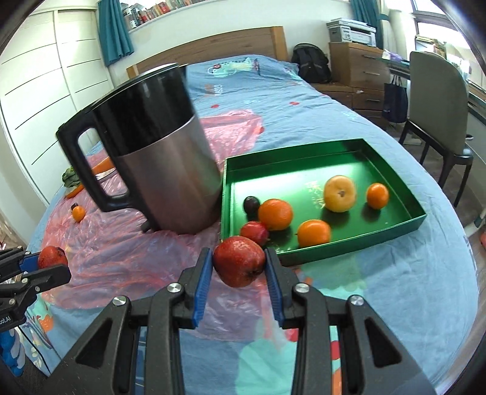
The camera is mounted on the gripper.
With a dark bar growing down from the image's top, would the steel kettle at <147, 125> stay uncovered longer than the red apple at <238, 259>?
no
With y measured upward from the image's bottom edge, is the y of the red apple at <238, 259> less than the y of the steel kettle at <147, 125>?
yes
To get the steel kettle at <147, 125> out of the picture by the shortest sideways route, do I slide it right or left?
left
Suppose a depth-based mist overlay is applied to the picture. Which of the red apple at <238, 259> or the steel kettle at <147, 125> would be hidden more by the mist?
the steel kettle
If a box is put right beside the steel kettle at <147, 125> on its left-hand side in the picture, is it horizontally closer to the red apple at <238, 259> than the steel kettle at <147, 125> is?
no
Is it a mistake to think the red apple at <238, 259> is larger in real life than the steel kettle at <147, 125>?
yes
